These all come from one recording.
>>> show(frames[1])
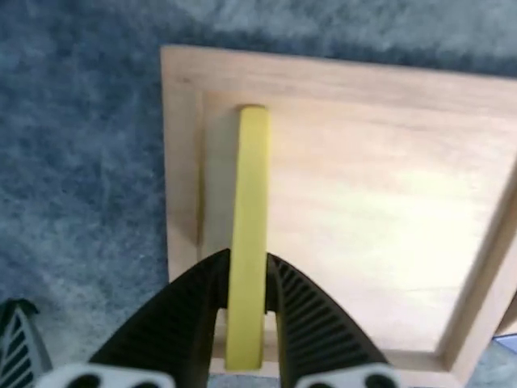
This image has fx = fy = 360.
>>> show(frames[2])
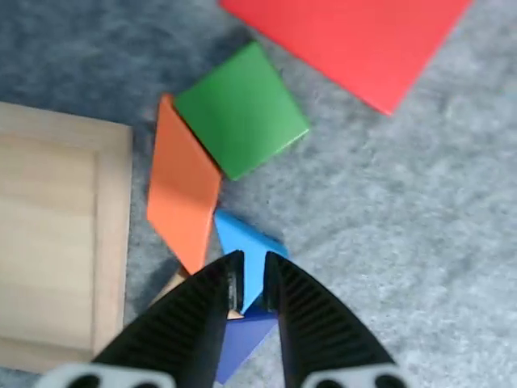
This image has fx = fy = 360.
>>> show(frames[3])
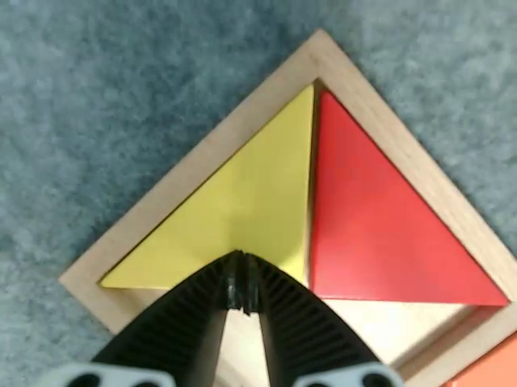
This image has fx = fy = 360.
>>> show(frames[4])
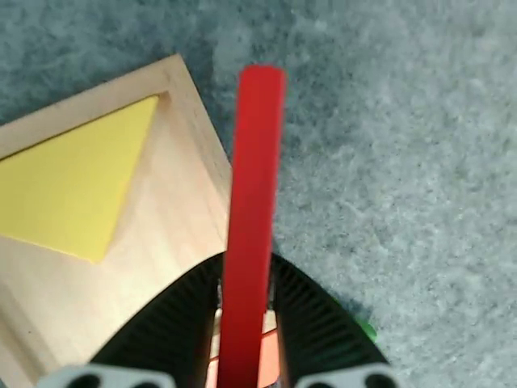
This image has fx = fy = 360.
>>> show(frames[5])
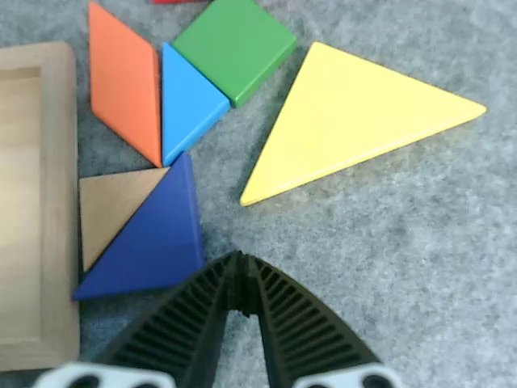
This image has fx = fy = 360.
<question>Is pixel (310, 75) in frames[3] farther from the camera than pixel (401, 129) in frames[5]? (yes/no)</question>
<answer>no</answer>
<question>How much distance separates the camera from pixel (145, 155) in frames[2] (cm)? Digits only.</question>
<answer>14.1</answer>
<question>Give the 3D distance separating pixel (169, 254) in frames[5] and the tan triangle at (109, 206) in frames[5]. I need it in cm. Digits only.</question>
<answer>2.8</answer>
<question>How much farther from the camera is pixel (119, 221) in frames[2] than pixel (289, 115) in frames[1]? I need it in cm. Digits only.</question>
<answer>3.5</answer>
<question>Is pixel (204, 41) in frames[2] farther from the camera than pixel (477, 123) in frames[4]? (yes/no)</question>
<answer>no</answer>
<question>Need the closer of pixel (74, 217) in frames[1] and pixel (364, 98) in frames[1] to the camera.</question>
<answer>pixel (364, 98) in frames[1]</answer>
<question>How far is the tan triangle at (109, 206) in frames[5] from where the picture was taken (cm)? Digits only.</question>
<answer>13.0</answer>
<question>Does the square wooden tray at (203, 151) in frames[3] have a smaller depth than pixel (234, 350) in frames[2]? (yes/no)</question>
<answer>yes</answer>
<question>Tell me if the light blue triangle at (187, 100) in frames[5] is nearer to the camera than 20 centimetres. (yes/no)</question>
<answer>yes</answer>
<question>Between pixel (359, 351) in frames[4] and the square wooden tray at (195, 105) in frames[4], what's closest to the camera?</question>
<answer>pixel (359, 351) in frames[4]</answer>
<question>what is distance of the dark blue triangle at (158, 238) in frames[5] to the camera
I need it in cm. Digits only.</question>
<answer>12.7</answer>
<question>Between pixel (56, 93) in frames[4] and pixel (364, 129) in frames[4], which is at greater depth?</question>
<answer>pixel (364, 129) in frames[4]</answer>
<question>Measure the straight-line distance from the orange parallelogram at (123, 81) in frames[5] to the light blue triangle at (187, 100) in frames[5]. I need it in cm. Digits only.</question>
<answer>2.6</answer>
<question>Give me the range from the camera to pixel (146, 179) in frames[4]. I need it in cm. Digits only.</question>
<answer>14.7</answer>
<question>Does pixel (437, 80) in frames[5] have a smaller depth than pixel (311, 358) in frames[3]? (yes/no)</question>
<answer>no</answer>
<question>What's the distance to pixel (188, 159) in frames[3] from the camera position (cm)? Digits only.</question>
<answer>11.5</answer>
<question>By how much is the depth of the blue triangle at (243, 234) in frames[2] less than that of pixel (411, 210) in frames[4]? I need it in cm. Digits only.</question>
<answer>3.2</answer>
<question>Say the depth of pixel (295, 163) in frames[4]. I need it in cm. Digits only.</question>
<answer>15.8</answer>
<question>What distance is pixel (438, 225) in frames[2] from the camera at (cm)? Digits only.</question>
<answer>14.8</answer>
